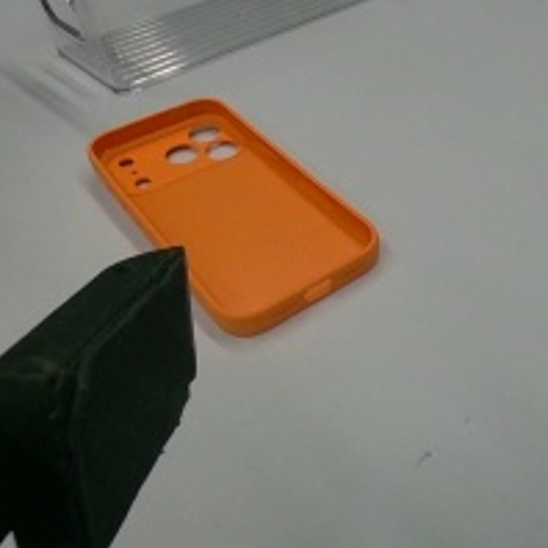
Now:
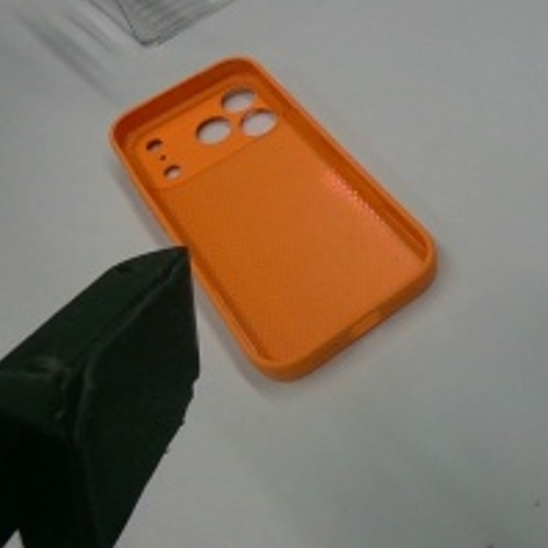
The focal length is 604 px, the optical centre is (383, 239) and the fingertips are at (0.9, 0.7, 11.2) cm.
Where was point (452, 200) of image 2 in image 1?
[393, 207]
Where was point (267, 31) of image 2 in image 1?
[232, 88]
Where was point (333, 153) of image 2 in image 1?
[292, 171]
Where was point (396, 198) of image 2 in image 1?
[345, 205]
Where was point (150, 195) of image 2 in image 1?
[124, 197]
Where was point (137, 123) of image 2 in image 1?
[113, 142]
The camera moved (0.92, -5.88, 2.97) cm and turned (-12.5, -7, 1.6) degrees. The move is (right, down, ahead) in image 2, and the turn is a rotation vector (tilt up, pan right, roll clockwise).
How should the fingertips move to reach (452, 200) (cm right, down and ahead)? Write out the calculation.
In image 1: (393, 207)
Lens distortion: small
Without the rotation = (393, 207) rotated by (12.5, 7, -1.6) degrees = (467, 69)
Shift in y = 69 − 200 = -131 px
Pixels from centre = 69 − 239 = -170 px
Depth = (focal length × move down − pixels from centre × move ahead) / shift = (604 × (-5.88) − (-170) × 2.97) / (-131) = (-3551.52 − (-504.9)) / (-131) = -3046.62 / (-131) = 23.3 cm
Right of the camera = (x − centre x) × depth / focal length = (452 − 383) × 23.3 / 604 = 2.7 cm
Down from the camera = (y − centre y) × depth / focal length = (200 − 239) × 23.3 / 604 = -1.5 cm
From the fingertips = (right, down, depth) − fingertips = (2.7, -1.5, 23.3) − (0.9, 0.7, 11.2) = (1.8, -2.2, 12.1) cm
Between the fingers? no
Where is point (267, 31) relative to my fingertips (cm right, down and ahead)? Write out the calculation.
In image 1: (232, 88)
Lens distortion: small
Without the rotation = (232, 88) rotated by (12.5, 7, -1.6) degrees = (293, -53)
Shift in y = -53 − 31 = -84 px
Pixels from centre = -53 − 239 = -292 px
Depth = (focal length × move down − pixels from centre × move ahead) / shift = (604 × (-5.88) − (-292) × 2.97) / (-84) = (-3551.52 − (-867.24)) / (-84) = -2684.28 / (-84) = 32.0 cm
Right of the camera = (x − centre x) × depth / focal length = (267 − 383) × 32.0 / 604 = -6.1 cm
Down from the camera = (y − centre y) × depth / focal length = (31 − 239) × 32.0 / 604 = -11.0 cm
From the fingertips = (right, down, depth) − fingertips = (-6.1, -11.0, 32.0) − (0.9, 0.7, 11.2) = (-7.0, -11.7, 20.8) cm
Between the fingers? no
